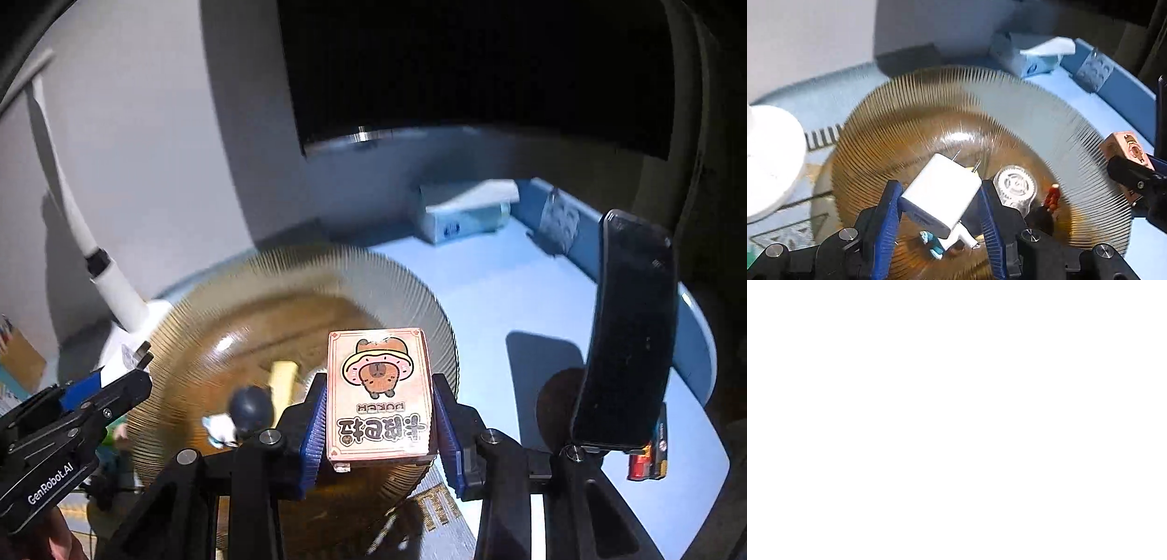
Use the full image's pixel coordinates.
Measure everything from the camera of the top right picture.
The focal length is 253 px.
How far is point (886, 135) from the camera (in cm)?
24.3
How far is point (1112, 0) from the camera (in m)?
0.406
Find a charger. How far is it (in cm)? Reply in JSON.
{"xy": [941, 197], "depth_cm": 10.7}
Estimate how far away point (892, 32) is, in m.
0.343
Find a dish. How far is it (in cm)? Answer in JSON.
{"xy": [974, 111], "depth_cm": 31.8}
